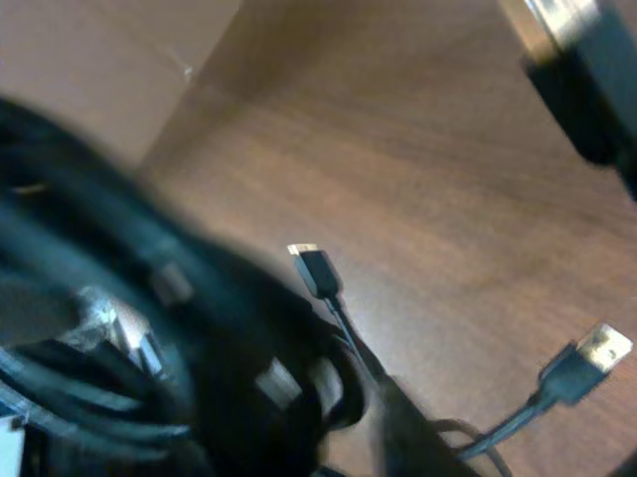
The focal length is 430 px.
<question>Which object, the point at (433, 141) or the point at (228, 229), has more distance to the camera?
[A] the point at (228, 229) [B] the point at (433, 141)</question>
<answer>[A] the point at (228, 229)</answer>
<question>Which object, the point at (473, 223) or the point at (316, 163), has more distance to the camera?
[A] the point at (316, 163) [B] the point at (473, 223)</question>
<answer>[A] the point at (316, 163)</answer>
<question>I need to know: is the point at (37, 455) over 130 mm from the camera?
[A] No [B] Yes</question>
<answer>[B] Yes</answer>
